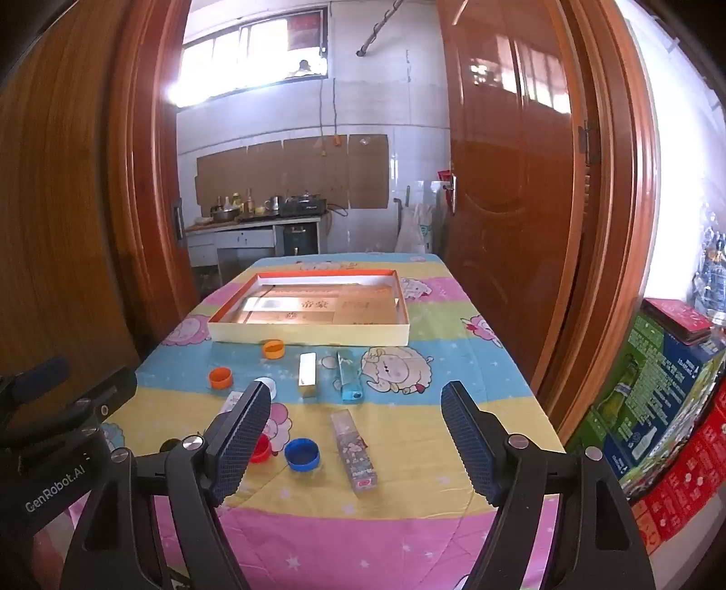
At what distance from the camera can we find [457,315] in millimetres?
453

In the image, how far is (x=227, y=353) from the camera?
36.4 cm

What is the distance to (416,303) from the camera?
50.2 cm

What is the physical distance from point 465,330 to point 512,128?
0.639 metres

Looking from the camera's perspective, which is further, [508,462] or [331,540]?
[331,540]

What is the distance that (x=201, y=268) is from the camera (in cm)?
207.6

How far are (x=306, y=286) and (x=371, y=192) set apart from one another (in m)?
1.930

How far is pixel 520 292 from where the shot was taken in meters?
0.702

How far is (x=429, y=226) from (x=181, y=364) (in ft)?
5.500

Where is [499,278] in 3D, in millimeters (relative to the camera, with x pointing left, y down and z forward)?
(-459, -104, 821)

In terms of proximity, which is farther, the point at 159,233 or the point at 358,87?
the point at 358,87

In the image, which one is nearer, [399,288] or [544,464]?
[544,464]

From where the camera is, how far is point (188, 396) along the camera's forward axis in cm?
28.0

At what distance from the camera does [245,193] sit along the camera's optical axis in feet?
7.337

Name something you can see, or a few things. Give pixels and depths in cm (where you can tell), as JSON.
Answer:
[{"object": "cartoon-print tablecloth", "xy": [430, 459], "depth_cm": 21.6}, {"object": "gold metallic box", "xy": [308, 373], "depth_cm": 30.4}, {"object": "blue cap", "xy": [301, 453], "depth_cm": 21.8}, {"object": "clear plastic case", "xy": [357, 453]}]

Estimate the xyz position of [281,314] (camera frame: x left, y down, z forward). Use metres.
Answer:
(0.129, 0.006, 0.461)

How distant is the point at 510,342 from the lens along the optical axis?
768 mm

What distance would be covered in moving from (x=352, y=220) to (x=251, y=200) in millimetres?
941
